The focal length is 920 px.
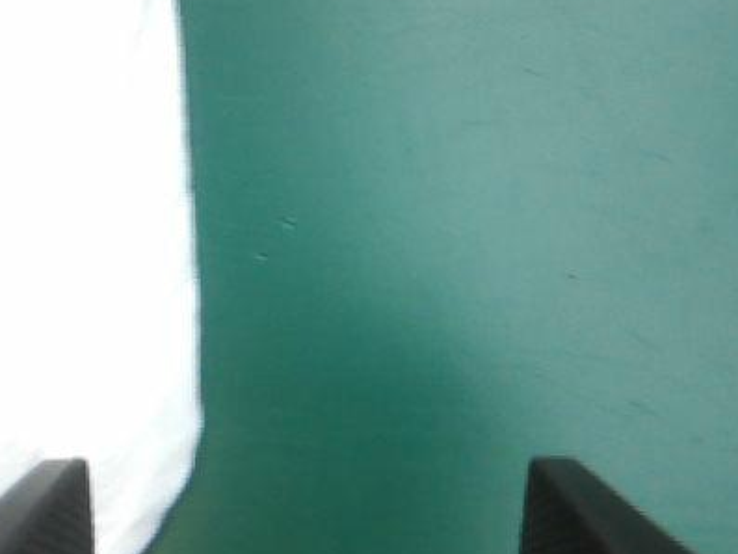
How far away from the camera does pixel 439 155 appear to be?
0.29 metres

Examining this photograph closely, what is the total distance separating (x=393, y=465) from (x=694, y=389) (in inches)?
3.61

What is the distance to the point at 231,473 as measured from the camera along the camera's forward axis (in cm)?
29.1

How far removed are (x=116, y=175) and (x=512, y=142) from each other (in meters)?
0.12

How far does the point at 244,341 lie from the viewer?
29.3cm

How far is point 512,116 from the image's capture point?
288 mm

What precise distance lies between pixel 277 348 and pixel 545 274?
8.6 centimetres

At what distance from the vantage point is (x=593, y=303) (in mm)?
283

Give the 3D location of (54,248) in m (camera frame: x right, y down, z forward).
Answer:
(-0.100, -0.009, 0.289)

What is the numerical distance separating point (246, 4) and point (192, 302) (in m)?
0.10

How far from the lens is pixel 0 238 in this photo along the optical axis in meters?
0.29

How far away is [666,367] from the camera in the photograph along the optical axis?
0.919 feet

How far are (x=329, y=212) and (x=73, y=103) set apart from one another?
8.9 cm

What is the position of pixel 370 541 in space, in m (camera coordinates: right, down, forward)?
(0.000, 0.082, 0.287)

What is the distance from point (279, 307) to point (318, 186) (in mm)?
41

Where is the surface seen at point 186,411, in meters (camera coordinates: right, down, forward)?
(-0.058, 0.043, 0.292)

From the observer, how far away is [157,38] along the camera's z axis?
0.29 m

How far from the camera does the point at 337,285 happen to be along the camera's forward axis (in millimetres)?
291
